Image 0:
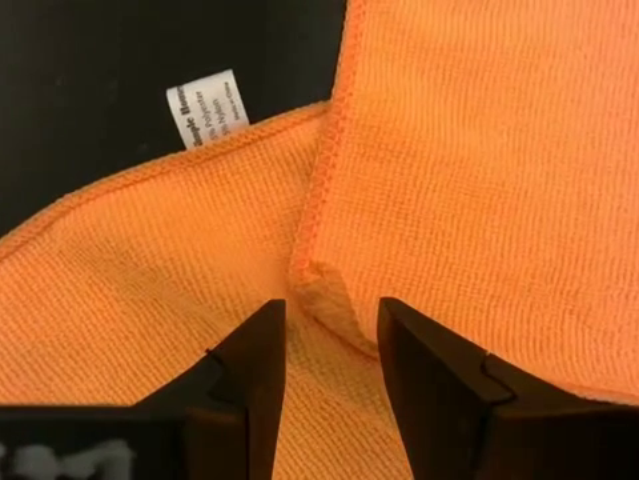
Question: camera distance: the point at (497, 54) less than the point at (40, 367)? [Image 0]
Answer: Nope.

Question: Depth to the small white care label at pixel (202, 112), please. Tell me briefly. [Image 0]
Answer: I'd say 128 mm.

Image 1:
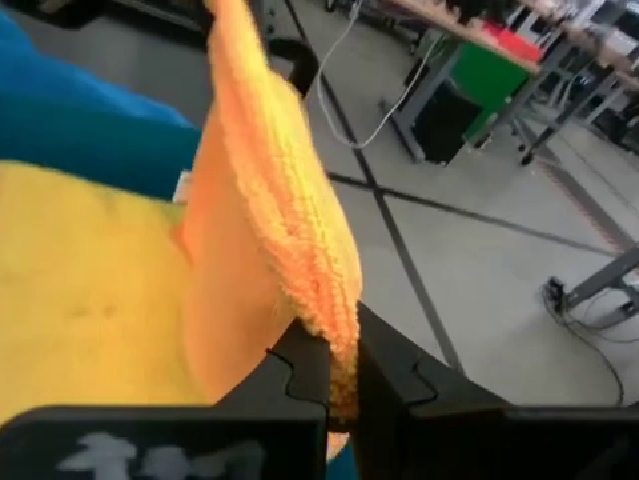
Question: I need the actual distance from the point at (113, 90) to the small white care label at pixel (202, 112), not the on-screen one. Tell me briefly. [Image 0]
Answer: About 30 mm, straight-line.

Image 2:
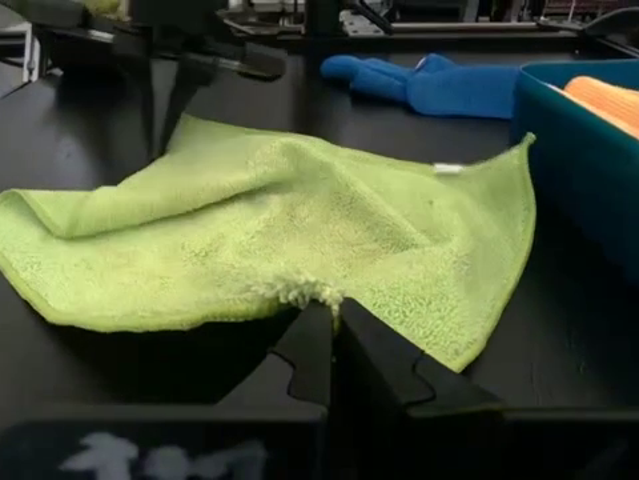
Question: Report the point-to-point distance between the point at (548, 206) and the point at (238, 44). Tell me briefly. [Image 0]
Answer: They're about 104 mm apart.

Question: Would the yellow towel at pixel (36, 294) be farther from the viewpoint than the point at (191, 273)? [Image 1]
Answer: Nope.

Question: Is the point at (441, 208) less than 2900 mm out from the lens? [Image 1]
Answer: Yep.

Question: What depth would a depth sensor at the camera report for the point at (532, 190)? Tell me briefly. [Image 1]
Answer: The camera is 3133 mm from the point at (532, 190).

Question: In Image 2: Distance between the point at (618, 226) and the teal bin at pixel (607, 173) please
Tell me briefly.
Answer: I'd say 29 mm.

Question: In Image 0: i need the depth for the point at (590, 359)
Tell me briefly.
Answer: Maybe 122 mm.

